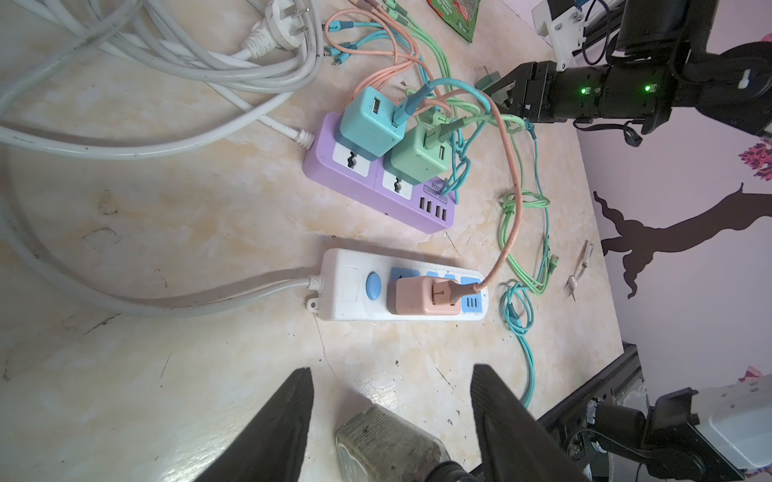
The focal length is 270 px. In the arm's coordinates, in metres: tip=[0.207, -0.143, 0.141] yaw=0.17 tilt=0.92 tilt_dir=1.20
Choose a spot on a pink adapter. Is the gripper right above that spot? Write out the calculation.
Pink adapter: pixel (421, 296)
Where the gripper would land: (286, 347)
Gap right in the picture: about 0.072 m
Gap up in the picture: about 0.033 m
Picture right, in the arm's axes = (cos(yaw), sin(yaw)) = (cos(0.17), sin(0.17)) = (0.986, 0.169)
Picture up, in the arm's axes = (-sin(yaw), cos(yaw)) = (-0.169, 0.986)
Move = gap right * picture right + gap up * picture up = 0.072 * (0.986, 0.169) + 0.033 * (-0.169, 0.986) = (0.065, 0.045) m
Goal = tip + move = (0.207, -0.143) + (0.065, 0.045) = (0.272, -0.098) m
Distance to move = sqrt(0.065^2 + 0.045^2) = 0.079 m
Lined up (within 0.02 m)? 0.079 >= 0.02, so no
